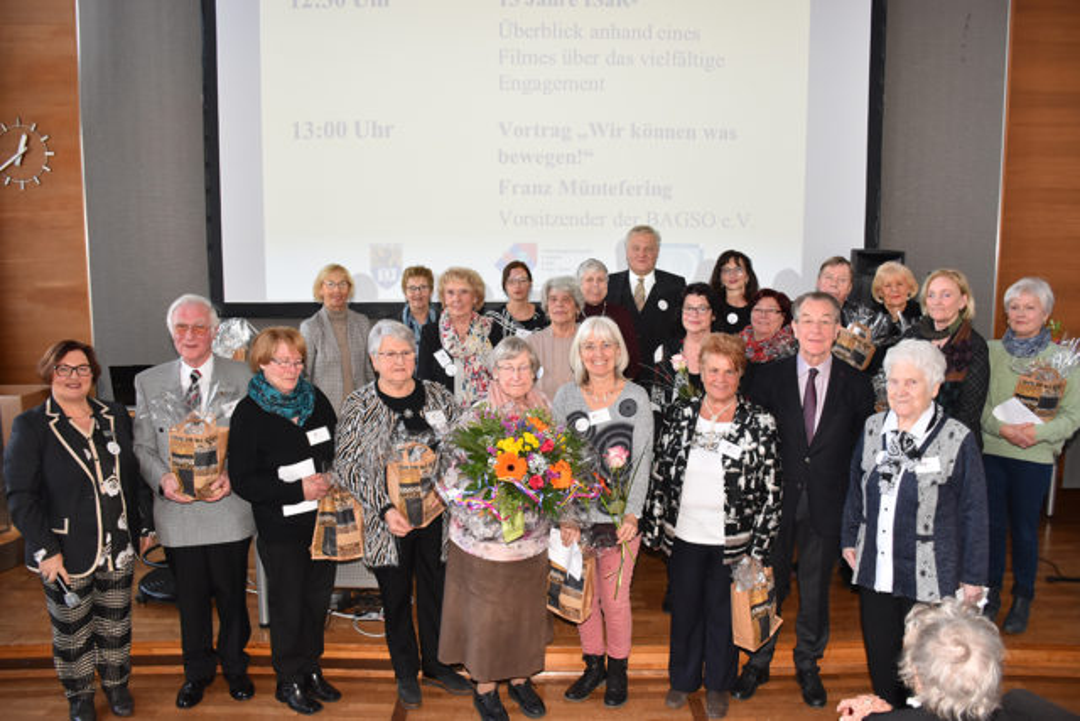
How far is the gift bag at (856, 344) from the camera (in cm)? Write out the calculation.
Edges: (864, 324), (846, 362)
Physical size ≈ 19.9 cm
Apparent size = √((864 − 846)² + (362 − 324)²) = 42 px
Focal length ≈ 770 px
Distance = focal length × physical size ÷ apparent size = 770 × 19.9 ÷ 42 = 364.8 cm
